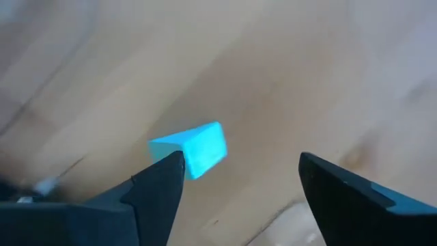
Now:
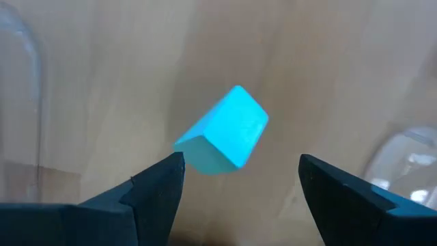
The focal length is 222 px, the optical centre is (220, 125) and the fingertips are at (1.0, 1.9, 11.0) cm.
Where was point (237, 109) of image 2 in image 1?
[209, 139]
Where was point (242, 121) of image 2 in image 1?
[208, 149]
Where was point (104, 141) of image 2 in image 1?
[95, 114]
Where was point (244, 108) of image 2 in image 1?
[214, 140]
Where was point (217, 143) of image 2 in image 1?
[186, 157]
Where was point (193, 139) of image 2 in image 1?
[172, 145]
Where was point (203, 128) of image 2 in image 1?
[182, 142]
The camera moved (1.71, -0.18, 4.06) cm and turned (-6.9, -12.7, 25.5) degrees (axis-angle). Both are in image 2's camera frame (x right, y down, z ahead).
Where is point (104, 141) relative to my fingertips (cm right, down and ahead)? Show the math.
In image 1: (95, 114)
Lens distortion: small
Corrected for the turn = (95, 114) rotated by (6.9, 12.7, -25.5) degrees = (153, 130)
Disparity in x = 153 − 104 = 49 px
Pixels from centre = 153 − 220 = -67 px
Depth = (focal length × move right − pixels from centre × move ahead) ÷ disparity = (222 × 1.71 − (-67) × 4.06) ÷ 49 = (379.62 − (-272.02)) ÷ 49 = 651.64 ÷ 49 = 13.3 cm
Right of the camera = (x − centre x) × depth ÷ focal length = (104 − 220) × 13.3 ÷ 222 = -6.9 cm
Down from the camera = (y − centre y) × depth ÷ focal length = (141 − 125) × 13.3 ÷ 222 = 1.0 cm
Offset = (right, down, depth) − fingertips = (-6.9, 1.0, 13.3) − (1.0, 1.9, 11.0) = (-7.9, -0.9, 2.3) cm
Between the fingers? no
